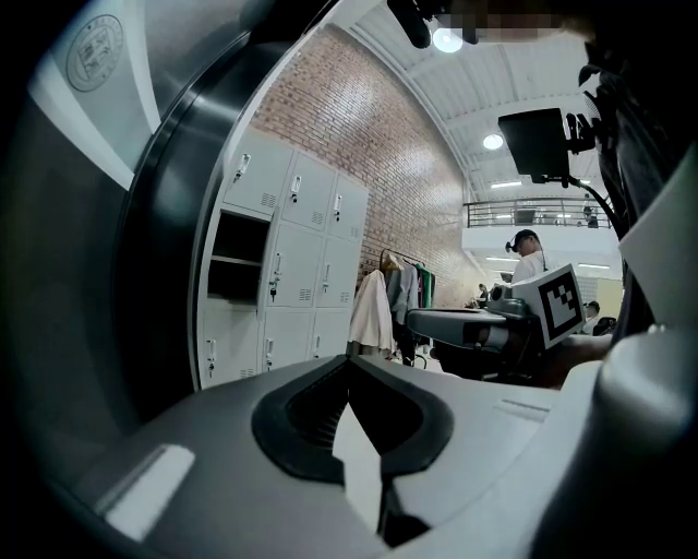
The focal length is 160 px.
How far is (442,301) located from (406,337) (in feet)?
8.043

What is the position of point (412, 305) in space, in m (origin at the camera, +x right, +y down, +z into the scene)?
(0.649, 0.287, 1.638)

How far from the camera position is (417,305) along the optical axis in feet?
5.573

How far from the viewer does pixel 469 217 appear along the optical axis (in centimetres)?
481.9

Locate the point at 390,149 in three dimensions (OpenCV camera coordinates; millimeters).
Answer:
(610, -1936, 2071)

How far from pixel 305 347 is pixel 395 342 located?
1197mm

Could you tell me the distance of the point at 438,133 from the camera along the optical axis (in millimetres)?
3633

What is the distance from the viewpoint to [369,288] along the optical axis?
1.607 metres

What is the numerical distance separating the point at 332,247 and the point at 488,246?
559.1cm

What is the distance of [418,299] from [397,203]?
55.47 inches

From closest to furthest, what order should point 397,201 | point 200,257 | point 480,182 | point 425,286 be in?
1. point 200,257
2. point 425,286
3. point 397,201
4. point 480,182

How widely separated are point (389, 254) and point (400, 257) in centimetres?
25.3

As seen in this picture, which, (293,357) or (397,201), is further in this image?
(397,201)

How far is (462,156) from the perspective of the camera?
4.554 meters

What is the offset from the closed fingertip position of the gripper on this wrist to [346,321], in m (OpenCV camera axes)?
(-0.037, 0.257, 1.028)

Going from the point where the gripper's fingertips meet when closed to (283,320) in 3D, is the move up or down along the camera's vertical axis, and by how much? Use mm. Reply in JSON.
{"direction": "down", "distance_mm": 178}

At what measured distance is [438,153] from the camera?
11.434ft

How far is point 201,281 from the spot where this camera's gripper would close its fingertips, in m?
0.795

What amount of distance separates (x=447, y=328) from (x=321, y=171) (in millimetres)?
1073

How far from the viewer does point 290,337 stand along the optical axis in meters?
0.869

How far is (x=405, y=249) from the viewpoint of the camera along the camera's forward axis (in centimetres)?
242.0

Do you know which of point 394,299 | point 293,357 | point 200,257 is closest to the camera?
point 200,257

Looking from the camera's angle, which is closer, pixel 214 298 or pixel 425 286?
pixel 214 298

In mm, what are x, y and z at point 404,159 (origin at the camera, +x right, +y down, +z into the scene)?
(888, -1951, 2317)

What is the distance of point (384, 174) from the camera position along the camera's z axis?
1.992 m

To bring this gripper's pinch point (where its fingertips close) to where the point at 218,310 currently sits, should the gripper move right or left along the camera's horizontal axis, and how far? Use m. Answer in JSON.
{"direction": "left", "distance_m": 0.605}

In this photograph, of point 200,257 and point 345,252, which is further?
point 345,252
